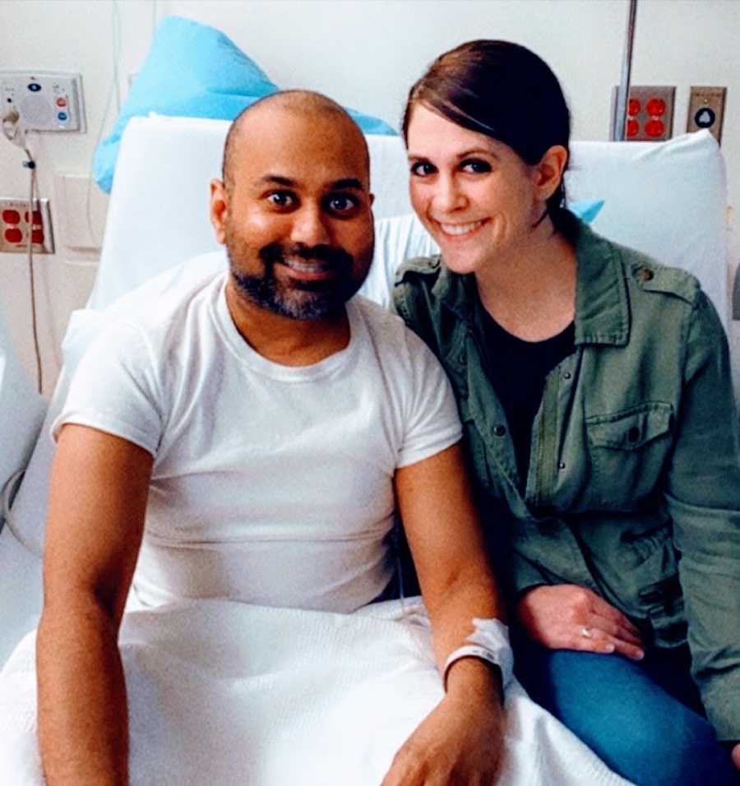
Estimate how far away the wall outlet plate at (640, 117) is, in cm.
206.8
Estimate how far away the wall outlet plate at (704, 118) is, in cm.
205.5
